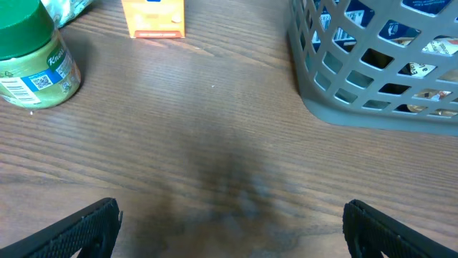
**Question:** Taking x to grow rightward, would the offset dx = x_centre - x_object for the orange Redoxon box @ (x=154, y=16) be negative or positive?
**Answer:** Positive.

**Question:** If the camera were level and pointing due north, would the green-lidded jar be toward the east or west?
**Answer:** West.

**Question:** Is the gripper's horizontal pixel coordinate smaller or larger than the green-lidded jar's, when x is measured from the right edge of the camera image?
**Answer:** Smaller.

